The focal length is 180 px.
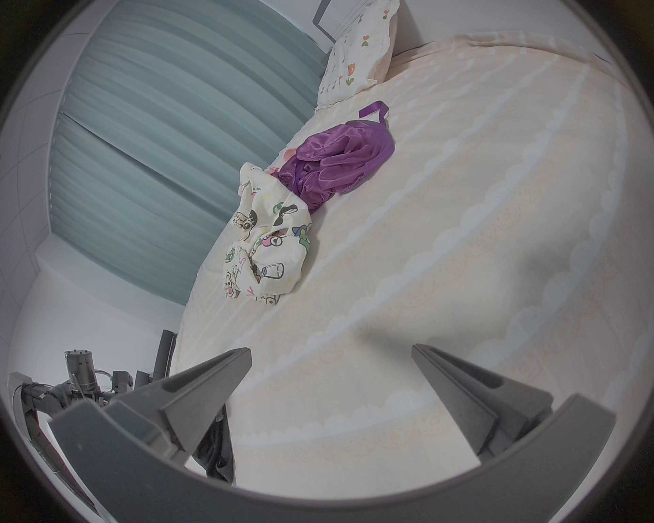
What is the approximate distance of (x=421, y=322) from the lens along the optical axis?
10.7cm

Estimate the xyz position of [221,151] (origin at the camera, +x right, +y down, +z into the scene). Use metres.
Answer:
(-0.840, -0.881, 1.139)

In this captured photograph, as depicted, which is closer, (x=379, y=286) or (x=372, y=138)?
(x=379, y=286)

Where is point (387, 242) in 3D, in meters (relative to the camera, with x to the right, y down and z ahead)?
(0.056, -0.017, 0.157)

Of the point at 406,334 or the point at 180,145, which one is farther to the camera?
the point at 180,145

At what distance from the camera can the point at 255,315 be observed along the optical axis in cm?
27.2

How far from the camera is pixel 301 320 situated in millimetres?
191

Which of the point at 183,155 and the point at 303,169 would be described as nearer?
the point at 303,169

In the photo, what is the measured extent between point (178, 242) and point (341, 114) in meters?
1.96

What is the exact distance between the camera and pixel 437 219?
129 mm

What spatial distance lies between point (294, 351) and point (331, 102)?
950mm

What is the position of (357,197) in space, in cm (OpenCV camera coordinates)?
(4.0, -8.2, 21.9)

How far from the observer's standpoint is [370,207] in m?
0.19

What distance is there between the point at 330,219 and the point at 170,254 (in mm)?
2224

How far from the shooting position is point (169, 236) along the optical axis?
1460 mm

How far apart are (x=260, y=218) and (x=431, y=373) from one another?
26.0cm

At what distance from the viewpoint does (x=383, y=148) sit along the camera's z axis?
0.700 ft

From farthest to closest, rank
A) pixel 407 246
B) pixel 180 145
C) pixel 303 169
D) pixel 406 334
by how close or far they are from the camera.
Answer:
pixel 180 145 → pixel 303 169 → pixel 407 246 → pixel 406 334

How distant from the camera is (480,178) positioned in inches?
4.35

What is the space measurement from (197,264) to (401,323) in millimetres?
2283

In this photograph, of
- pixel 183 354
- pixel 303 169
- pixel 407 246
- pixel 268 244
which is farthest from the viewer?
pixel 183 354

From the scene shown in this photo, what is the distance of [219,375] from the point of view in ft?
0.20

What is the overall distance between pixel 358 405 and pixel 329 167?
0.885 ft
